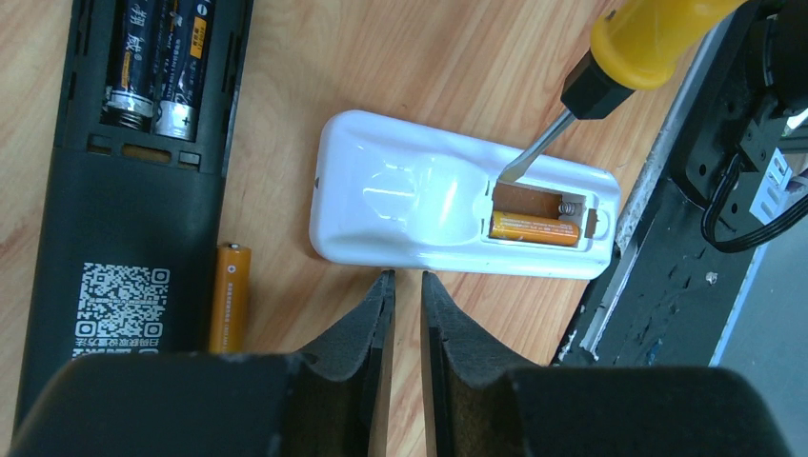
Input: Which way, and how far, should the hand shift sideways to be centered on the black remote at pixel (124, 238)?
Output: 7.1 cm left
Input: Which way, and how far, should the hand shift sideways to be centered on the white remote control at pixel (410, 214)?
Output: 0.1 cm right
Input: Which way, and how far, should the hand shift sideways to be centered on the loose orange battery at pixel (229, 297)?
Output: 5.2 cm left
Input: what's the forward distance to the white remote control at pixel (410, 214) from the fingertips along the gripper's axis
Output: 0.8 cm
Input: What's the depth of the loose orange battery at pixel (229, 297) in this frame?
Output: 12.1 cm
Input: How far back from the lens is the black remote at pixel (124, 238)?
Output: 10.3 cm
